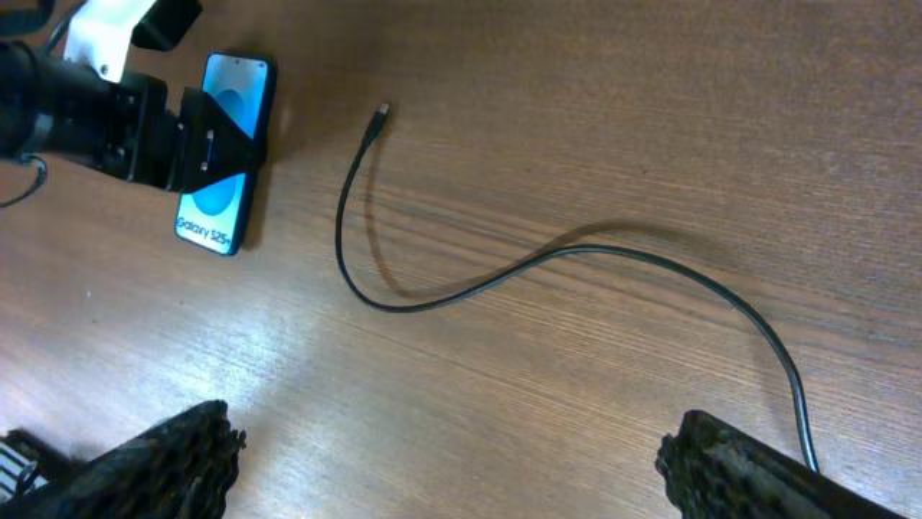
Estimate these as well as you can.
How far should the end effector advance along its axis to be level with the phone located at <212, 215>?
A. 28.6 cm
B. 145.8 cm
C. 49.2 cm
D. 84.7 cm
A. 28.6 cm
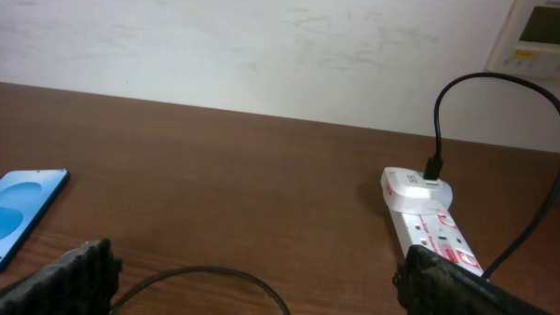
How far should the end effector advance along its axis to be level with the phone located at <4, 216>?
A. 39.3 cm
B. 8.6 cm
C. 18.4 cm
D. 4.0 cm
C. 18.4 cm
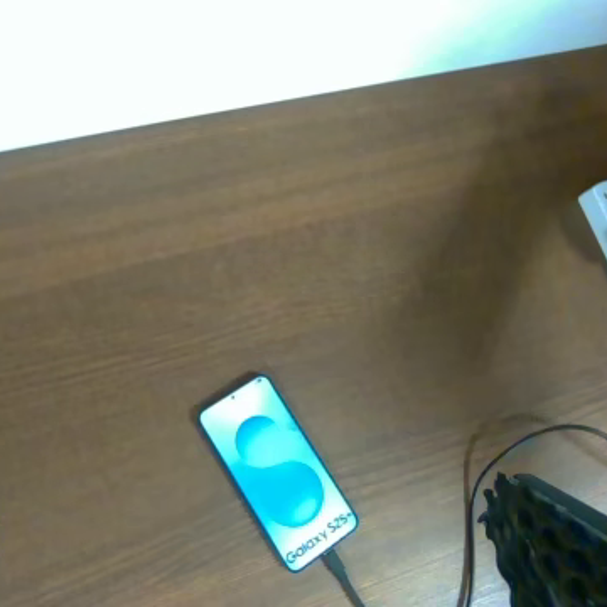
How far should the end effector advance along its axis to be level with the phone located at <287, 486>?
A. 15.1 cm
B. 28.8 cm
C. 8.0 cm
B. 28.8 cm
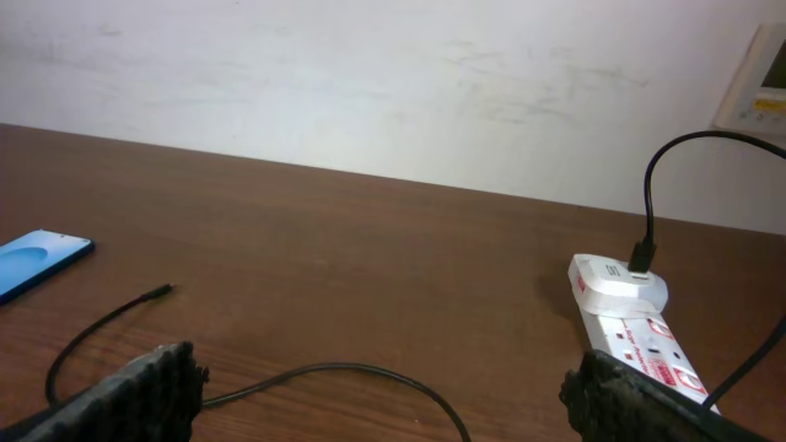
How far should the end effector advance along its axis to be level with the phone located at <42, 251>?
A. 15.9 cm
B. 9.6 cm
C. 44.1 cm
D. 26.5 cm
D. 26.5 cm
